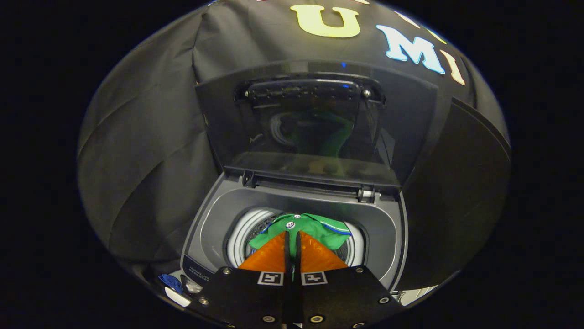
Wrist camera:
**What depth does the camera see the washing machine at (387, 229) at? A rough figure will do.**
19 cm

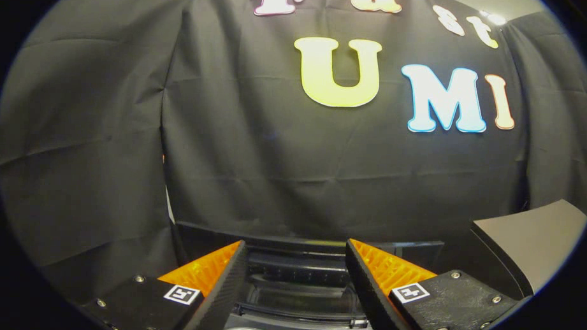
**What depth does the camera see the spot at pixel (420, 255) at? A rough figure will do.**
19 cm

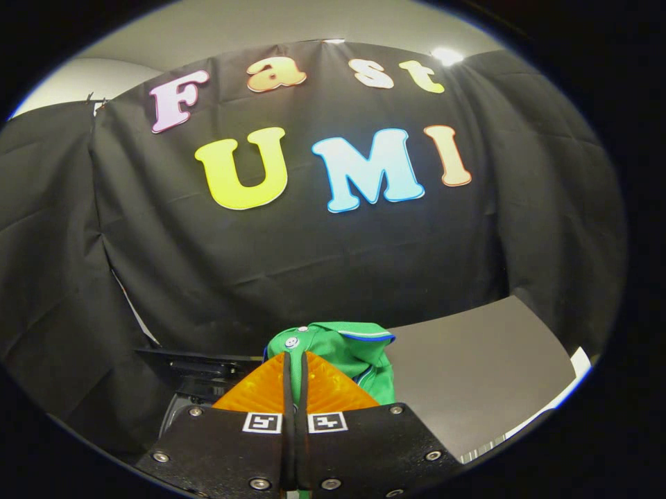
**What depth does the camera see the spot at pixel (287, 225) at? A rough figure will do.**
78 cm

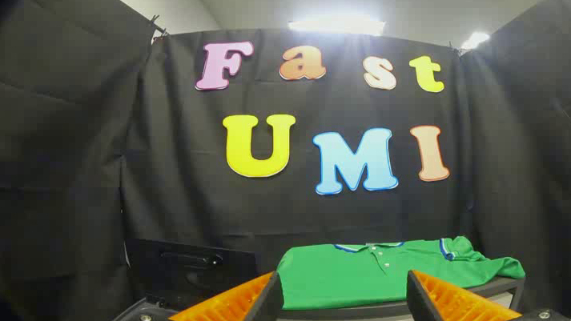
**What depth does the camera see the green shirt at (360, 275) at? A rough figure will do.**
38 cm

